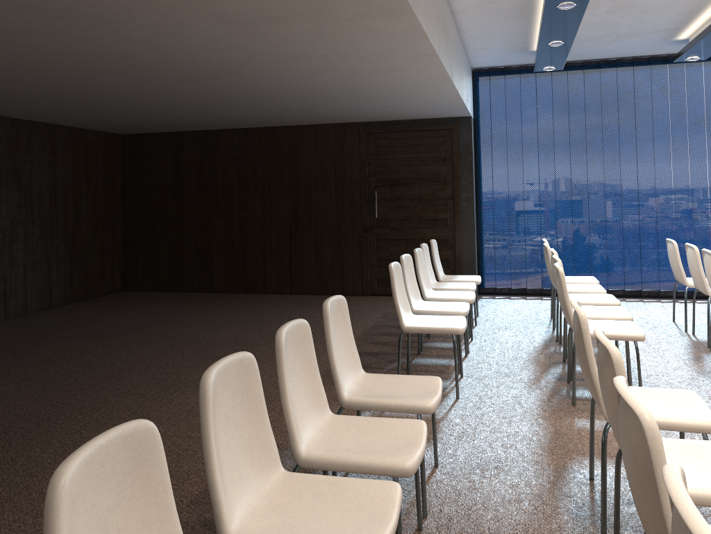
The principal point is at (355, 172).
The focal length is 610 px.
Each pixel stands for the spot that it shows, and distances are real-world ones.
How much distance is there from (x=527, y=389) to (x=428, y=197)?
168 inches

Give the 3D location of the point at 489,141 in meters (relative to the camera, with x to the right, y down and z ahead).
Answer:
(1.85, -0.43, 8.44)

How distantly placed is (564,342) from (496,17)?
10.3ft

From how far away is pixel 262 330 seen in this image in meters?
6.46

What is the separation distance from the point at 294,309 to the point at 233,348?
194cm

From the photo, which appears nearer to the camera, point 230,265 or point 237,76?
point 237,76

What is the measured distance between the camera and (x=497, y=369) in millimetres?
4852

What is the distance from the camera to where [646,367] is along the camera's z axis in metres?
4.83

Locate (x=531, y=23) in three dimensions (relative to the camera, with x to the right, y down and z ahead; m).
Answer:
(1.82, -1.55, 6.30)

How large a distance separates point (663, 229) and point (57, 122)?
8.04m

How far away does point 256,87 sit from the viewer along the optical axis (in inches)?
230

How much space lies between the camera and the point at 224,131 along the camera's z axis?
918 cm

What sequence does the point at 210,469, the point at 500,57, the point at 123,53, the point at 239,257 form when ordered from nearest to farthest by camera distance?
the point at 210,469 < the point at 123,53 < the point at 500,57 < the point at 239,257

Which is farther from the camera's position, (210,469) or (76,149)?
(76,149)

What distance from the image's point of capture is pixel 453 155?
830 cm

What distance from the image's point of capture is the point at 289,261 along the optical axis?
8.85 m

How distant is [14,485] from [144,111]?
485cm

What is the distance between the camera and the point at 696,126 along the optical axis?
7772 mm

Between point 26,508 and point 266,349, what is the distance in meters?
2.94

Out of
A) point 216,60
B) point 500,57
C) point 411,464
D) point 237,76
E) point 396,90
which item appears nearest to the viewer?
point 411,464

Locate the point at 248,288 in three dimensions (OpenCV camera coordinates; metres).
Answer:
(-1.59, 1.70, 9.00)

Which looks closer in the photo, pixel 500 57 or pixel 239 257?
pixel 500 57

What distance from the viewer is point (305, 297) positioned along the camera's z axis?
8.53m
